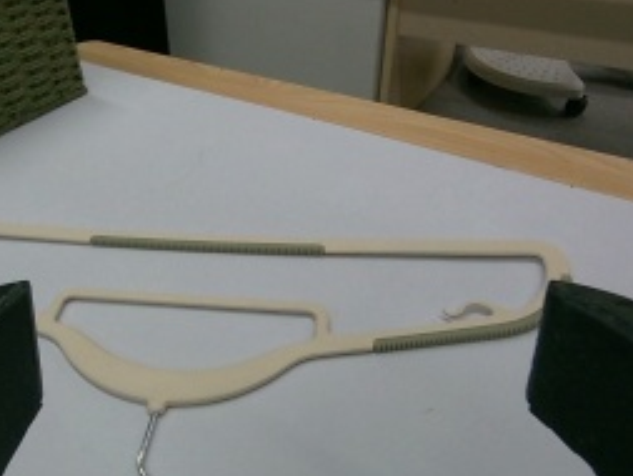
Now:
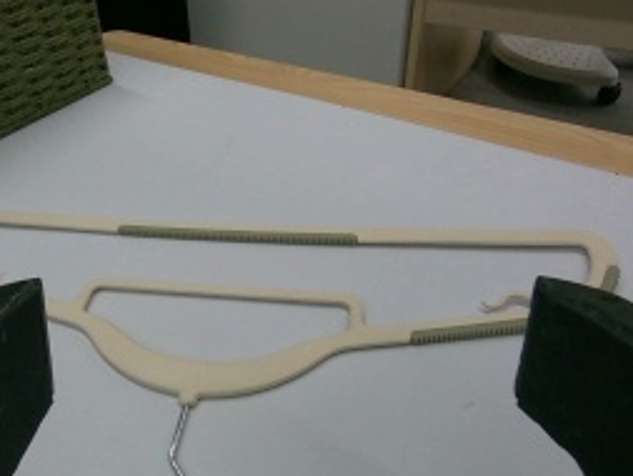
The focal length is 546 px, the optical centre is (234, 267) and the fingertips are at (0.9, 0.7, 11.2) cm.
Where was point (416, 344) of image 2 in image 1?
[379, 352]
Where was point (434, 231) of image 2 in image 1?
[398, 242]
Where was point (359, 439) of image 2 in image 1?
[323, 445]
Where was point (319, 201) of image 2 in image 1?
[288, 212]
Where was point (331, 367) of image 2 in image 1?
[297, 374]
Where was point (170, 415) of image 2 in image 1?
[139, 422]
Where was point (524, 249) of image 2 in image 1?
[483, 259]
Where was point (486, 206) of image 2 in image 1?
[448, 217]
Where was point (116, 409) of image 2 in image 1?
[85, 418]
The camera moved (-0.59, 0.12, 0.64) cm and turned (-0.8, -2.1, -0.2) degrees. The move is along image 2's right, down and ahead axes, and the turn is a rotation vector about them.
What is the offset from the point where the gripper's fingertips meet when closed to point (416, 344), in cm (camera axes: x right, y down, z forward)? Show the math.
Match in image 1: (379, 352)
Lens distortion: small
With the camera's turn undone = (379, 352) rotated by (0.8, 2.1, 0.2) degrees = (400, 346)
Disparity in x = 400 - 416 = -16 px
Pixels from centre = 400 - 234 = 166 px
Depth = (focal length * move right - pixels from centre * move ahead) / disparity = (546 * (-0.59) - 166 * 0.64) / (-16) = (-322.14 - 106.24) / (-16) = -428.38 / (-16) = 26.8 cm
Right of the camera = (x - centre x) * depth / focal length = (416 - 234) * 26.8 / 546 = 8.9 cm
Down from the camera = (y - centre y) * depth / focal length = (344 - 267) * 26.8 / 546 = 3.8 cm
From the fingertips = (right, down, depth) - fingertips = (8.9, 3.8, 26.8) - (0.9, 0.7, 11.2) = (8.0, 3.1, 15.6) cm
Is that point where the fingertips would close? no
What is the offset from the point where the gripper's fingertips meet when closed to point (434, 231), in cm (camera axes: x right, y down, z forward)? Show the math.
Match in image 1: (398, 242)
Lens distortion: small
With the camera's turn undone = (398, 242) rotated by (0.8, 2.1, 0.2) degrees = (420, 235)
Disparity in x = 420 - 434 = -14 px
Pixels from centre = 420 - 234 = 186 px
Depth = (focal length * move right - pixels from centre * move ahead) / disparity = (546 * (-0.59) - 186 * 0.64) / (-14) = (-322.14 - 119.04) / (-14) = -441.18 / (-14) = 31.5 cm
Right of the camera = (x - centre x) * depth / focal length = (434 - 234) * 31.5 / 546 = 11.5 cm
Down from the camera = (y - centre y) * depth / focal length = (231 - 267) * 31.5 / 546 = -2.1 cm
From the fingertips = (right, down, depth) - fingertips = (11.5, -2.1, 31.5) - (0.9, 0.7, 11.2) = (10.6, -2.8, 20.3) cm
Is that point where the fingertips would close? no
